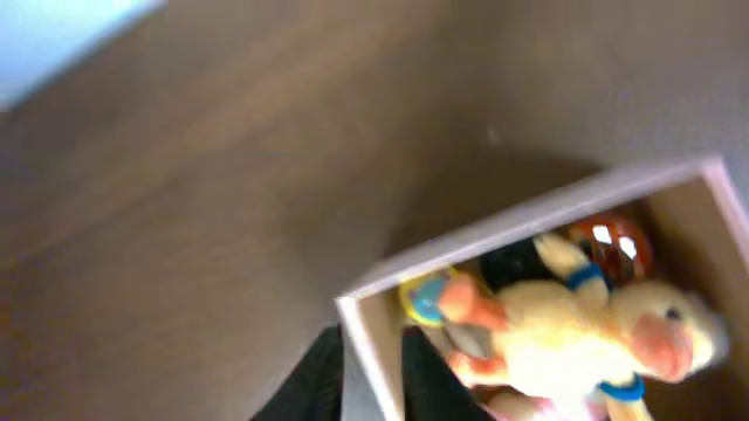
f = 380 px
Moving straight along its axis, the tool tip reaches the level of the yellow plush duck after 7.8 centimeters.
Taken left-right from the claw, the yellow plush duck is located 10.9 centimeters to the right.
